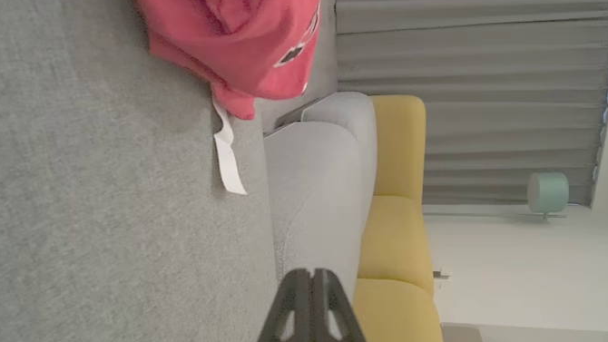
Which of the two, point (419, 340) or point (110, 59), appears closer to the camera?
point (110, 59)

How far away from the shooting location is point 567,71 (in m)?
3.404

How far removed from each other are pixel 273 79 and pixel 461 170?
3.731m

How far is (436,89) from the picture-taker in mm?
3614

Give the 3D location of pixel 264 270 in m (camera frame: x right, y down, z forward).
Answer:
(-0.033, 0.082, 0.361)

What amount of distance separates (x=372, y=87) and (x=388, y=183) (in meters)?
1.078

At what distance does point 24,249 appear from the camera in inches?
5.08

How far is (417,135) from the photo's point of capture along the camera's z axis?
288.5cm

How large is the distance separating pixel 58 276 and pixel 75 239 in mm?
14

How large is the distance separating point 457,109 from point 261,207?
3.522 m

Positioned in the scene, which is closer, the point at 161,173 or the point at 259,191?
the point at 161,173

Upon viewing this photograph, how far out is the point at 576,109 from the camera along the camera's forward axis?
11.286ft

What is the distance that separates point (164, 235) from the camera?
0.202 m

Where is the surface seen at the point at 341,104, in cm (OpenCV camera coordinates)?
(17.4, -29.7, 213.0)

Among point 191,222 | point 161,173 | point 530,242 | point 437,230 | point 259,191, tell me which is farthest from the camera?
point 437,230

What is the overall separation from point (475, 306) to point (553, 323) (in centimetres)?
34.9

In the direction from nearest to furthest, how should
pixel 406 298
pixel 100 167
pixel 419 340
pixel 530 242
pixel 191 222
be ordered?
pixel 100 167 < pixel 191 222 < pixel 419 340 < pixel 406 298 < pixel 530 242

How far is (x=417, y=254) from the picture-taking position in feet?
6.549

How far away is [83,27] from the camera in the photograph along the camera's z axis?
162 mm

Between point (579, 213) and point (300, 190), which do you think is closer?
point (300, 190)

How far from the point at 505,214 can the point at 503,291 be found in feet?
4.558

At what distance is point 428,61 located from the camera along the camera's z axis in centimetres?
358.1

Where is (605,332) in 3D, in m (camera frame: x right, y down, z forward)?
(1.330, 0.701, 1.831)
